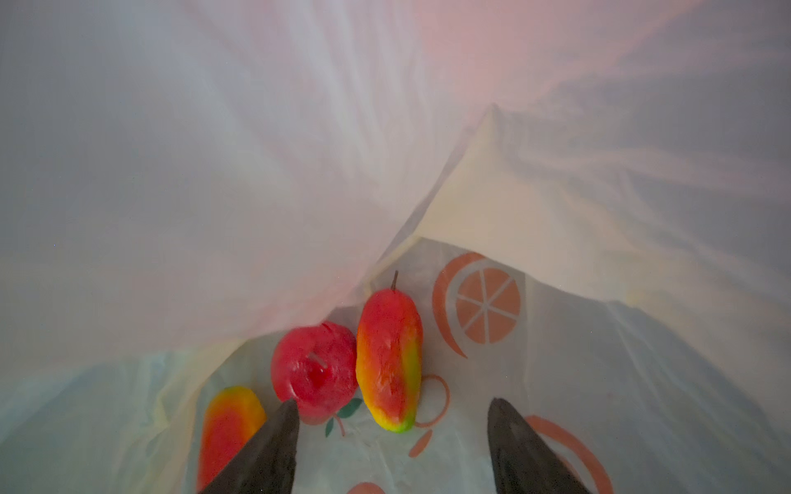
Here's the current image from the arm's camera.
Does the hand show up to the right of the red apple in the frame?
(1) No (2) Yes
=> (2)
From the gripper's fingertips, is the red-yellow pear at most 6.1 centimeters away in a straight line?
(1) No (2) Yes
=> (1)
